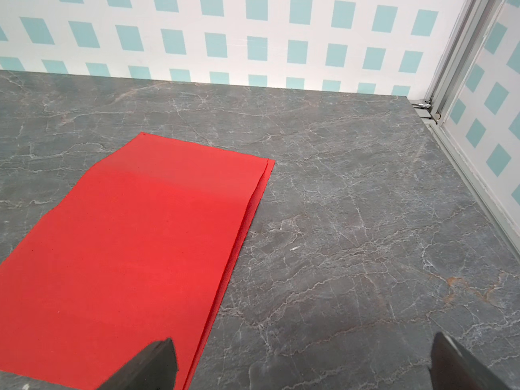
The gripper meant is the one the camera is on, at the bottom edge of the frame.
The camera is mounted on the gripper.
is the gripper right of the red sheet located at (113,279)
A: No B: Yes
B
How far must I push the gripper forward so the fingertips line up with the red sheet?
A: 4.5 centimeters B: 8.8 centimeters C: 17.1 centimeters
B
